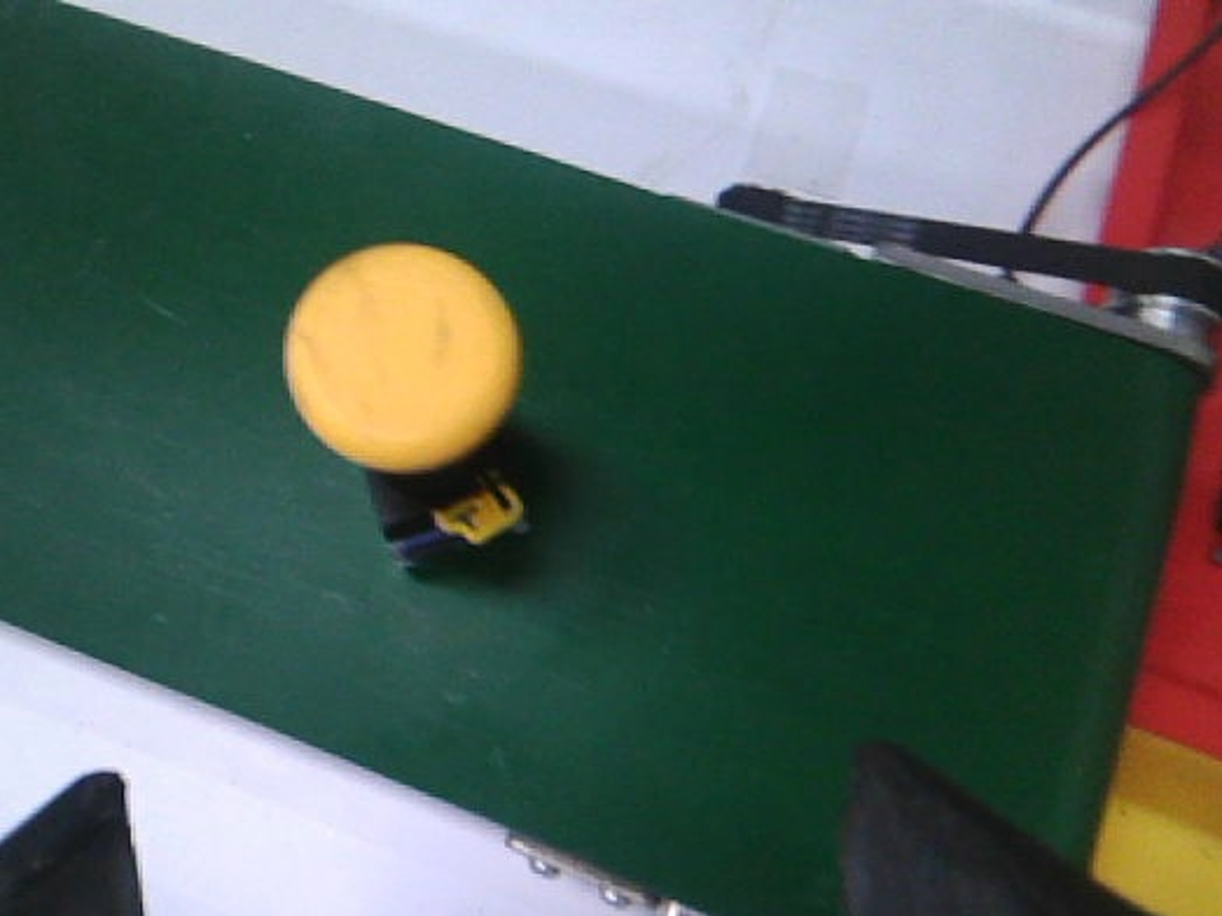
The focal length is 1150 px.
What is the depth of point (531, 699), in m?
0.24
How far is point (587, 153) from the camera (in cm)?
35.2
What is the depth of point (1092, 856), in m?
0.23
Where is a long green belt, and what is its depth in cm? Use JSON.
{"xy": [851, 501], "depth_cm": 24.9}
